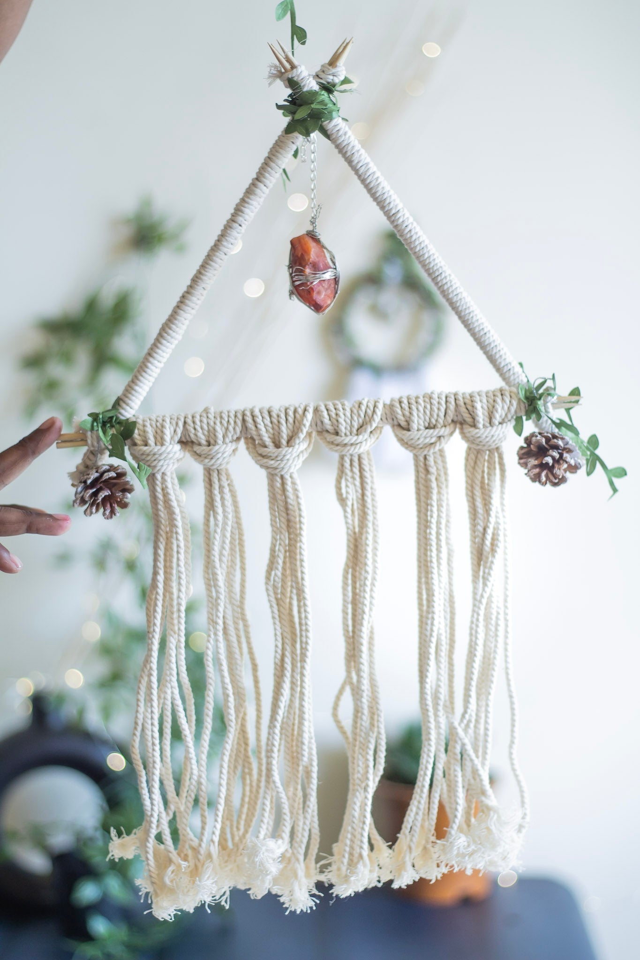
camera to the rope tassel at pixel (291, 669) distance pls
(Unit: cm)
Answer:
roughly 43.5 cm
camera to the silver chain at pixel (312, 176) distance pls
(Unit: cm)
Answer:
roughly 43.1 cm
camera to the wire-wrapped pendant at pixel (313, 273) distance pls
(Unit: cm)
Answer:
roughly 42.1 cm
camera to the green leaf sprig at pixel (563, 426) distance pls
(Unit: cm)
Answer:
roughly 41.4 cm
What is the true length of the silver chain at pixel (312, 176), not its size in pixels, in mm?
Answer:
roughly 50 mm
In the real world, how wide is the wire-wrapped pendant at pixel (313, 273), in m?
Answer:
roughly 0.025 m
